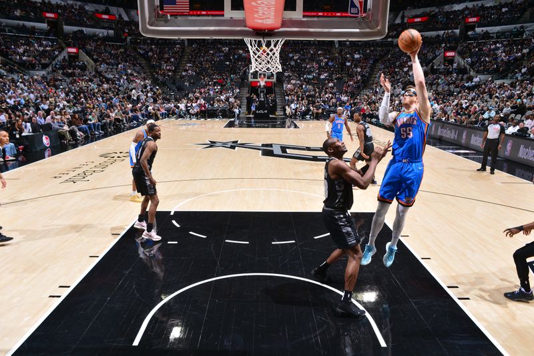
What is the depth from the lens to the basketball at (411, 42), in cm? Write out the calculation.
Edges: (409, 28), (409, 54)
Real size across the view ≈ 27.5 cm
Apparent size = 54 - 28 = 26 px
Focal length ≈ 390 px
Distance from the camera = focal length * real size / apparent size = 390 * 27.5 / 26 = 412.5 cm
